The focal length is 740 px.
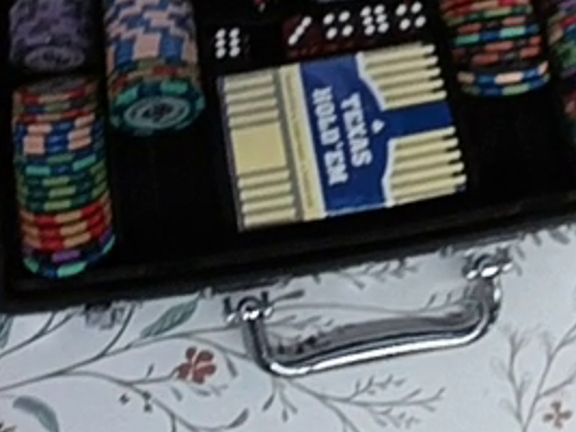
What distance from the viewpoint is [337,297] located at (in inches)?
12.09

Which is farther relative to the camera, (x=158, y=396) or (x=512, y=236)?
(x=158, y=396)

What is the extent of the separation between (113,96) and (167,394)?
0.12 meters

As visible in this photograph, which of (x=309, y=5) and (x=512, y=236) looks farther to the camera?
(x=309, y=5)

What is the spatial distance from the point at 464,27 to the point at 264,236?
0.384 ft

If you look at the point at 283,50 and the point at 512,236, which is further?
the point at 283,50

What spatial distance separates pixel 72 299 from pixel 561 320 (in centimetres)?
20.2

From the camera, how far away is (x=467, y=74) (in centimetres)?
28.8

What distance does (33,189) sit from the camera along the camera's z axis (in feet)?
0.92

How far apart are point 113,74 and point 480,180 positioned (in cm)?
15.3

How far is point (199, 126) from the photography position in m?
0.30

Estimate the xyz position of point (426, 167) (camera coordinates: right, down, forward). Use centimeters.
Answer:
(5.4, -1.9, 28.6)

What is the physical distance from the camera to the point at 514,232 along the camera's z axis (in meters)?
0.28

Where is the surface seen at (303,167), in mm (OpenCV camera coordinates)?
(6, -19, 290)

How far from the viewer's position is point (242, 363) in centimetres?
30.4

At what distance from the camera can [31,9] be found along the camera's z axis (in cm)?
28.9

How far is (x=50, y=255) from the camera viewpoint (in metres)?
0.28

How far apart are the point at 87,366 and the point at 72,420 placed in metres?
0.03

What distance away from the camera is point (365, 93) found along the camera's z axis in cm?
29.4

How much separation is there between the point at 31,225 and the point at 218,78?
0.321ft

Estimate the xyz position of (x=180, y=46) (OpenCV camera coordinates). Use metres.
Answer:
(-0.044, -0.067, 0.287)
